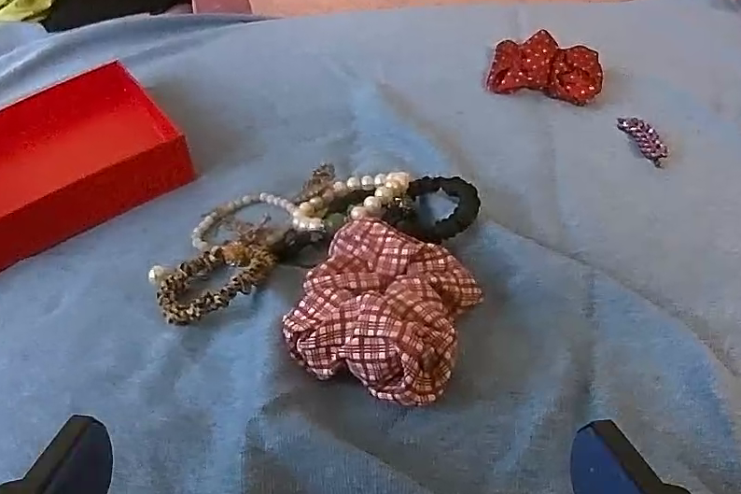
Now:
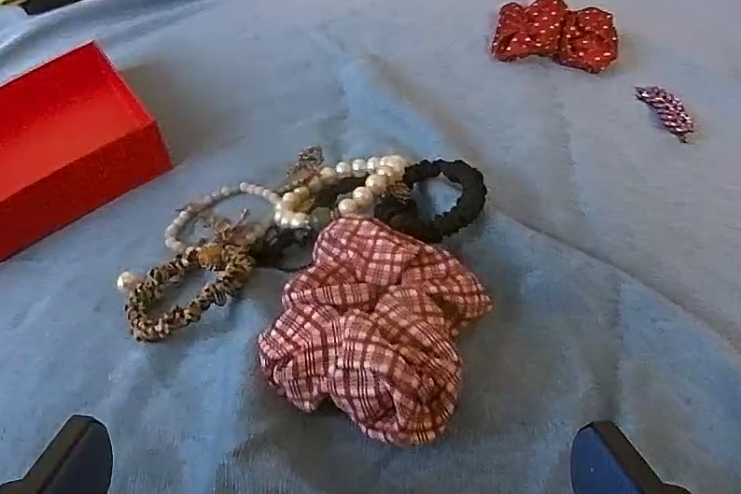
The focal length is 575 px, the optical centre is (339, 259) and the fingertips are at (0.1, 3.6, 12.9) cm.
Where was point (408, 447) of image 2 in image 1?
[412, 407]
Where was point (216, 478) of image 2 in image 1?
[246, 431]
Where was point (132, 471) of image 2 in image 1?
[164, 433]
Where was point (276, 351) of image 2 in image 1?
[300, 326]
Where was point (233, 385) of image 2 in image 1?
[258, 359]
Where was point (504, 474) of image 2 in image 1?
[495, 433]
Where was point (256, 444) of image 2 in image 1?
[281, 403]
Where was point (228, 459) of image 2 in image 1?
[257, 414]
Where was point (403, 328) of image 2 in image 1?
[409, 306]
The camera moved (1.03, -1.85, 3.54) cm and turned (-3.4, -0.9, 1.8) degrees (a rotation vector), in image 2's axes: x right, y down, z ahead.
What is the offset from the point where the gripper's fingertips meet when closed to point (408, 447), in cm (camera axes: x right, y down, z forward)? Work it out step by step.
Match in image 1: (412, 407)
Lens distortion: small
Corrected for the turn = (412, 407) rotated by (3.4, 0.9, -1.8) degrees = (424, 369)
Disparity in y = 369 − 447 = -78 px
Pixels from centre = 369 − 259 = 110 px
Depth = (focal length × move down − pixels from centre × move ahead) / disparity = (575 × (-1.85) − 110 × 3.54) / (-78) = (-1063.75 − 389.4) / (-78) = -1453.15 / (-78) = 18.6 cm
Right of the camera ≈ 2.3 cm
Down from the camera ≈ 6.4 cm
From the fingertips = (right, down, depth) − fingertips = (2.3, 6.4, 18.6) − (0.1, 3.6, 12.9) = (2.2, 2.8, 5.7) cm
Would closing now pinch that exact spot? no
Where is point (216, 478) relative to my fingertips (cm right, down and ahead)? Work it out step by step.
Match in image 1: (246, 431)
Lens distortion: too large to triangulate
Depth by eye ≈ 17.8 cm
Right of the camera ≈ -4.1 cm
Down from the camera ≈ 7.3 cm
From the fingertips = (right, down, depth) − fingertips = (-4.1, 7.3, 17.8) − (0.1, 3.6, 12.9) = (-4.2, 3.7, 4.9) cm
Would closing now pinch that exact spot? no
